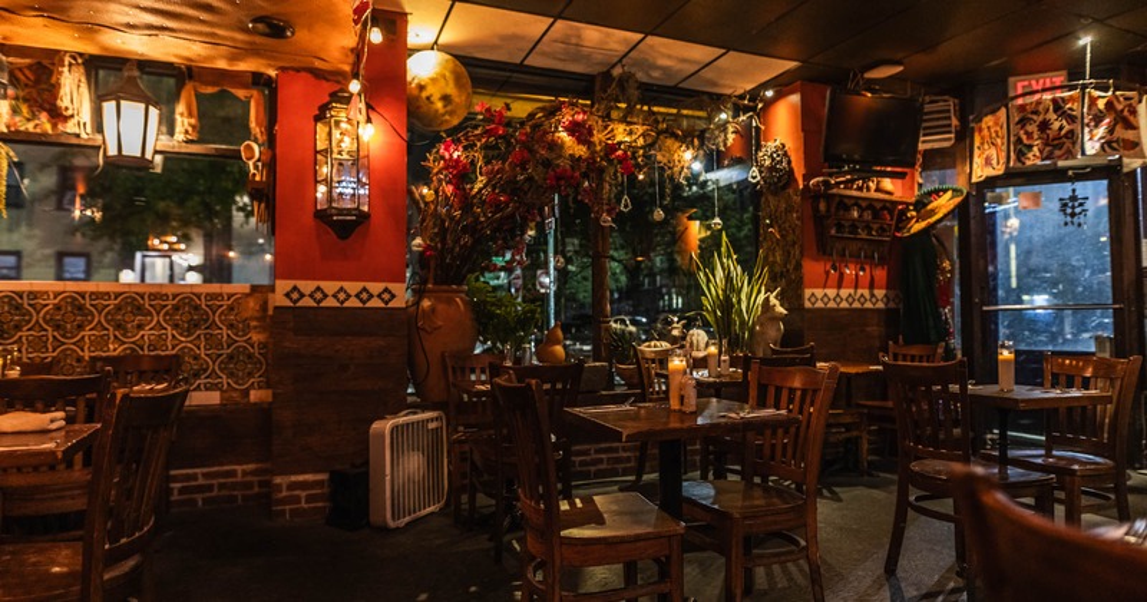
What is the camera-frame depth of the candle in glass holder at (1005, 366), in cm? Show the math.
Opposite edges: (1006, 340), (1006, 392)
Physical span across the line of sight ≈ 28.0 cm
Span in pixels = 392 - 340 = 52 px
Focal length ≈ 680 px
Distance from the camera = focal length · physical span / span in pixels = 680 · 28.0 / 52 = 366.2 cm
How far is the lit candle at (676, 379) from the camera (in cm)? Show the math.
Opposite edges: (677, 354), (677, 410)
Physical span across the line of sight ≈ 24.1 cm
Span in pixels = 410 - 354 = 56 px
Distance from the camera = focal length · physical span / span in pixels = 680 · 24.1 / 56 = 292.6 cm
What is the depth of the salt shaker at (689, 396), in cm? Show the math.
Opposite edges: (689, 374), (689, 413)
Physical span across the line of sight ≈ 16.3 cm
Span in pixels = 413 - 374 = 39 px
Distance from the camera = focal length · physical span / span in pixels = 680 · 16.3 / 39 = 284.2 cm
